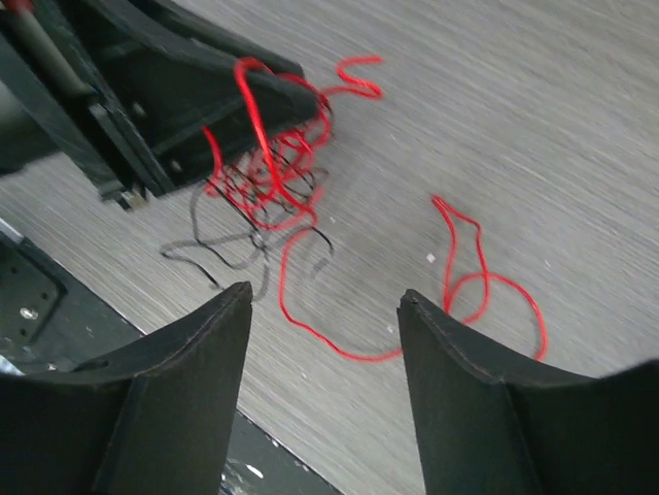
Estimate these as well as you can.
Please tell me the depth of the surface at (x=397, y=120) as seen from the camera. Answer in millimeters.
approximately 306 mm
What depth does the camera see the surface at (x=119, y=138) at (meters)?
approximately 0.150 m
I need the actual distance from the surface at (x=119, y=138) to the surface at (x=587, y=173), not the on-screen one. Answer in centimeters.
approximately 29.1 cm
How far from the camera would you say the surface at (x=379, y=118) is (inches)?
approximately 12.1 in
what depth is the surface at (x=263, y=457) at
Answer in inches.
approximately 12.7 in
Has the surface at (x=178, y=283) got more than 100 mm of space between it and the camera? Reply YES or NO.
YES
